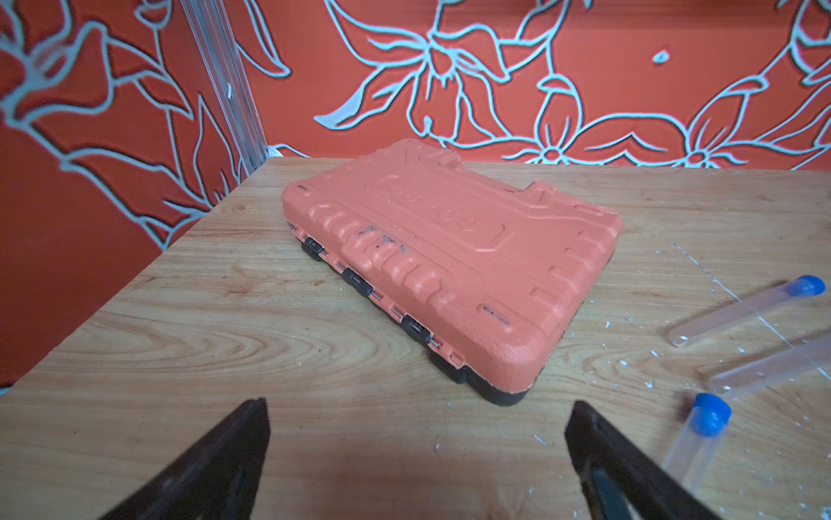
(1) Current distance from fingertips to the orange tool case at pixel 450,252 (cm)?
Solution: 12.6 centimetres
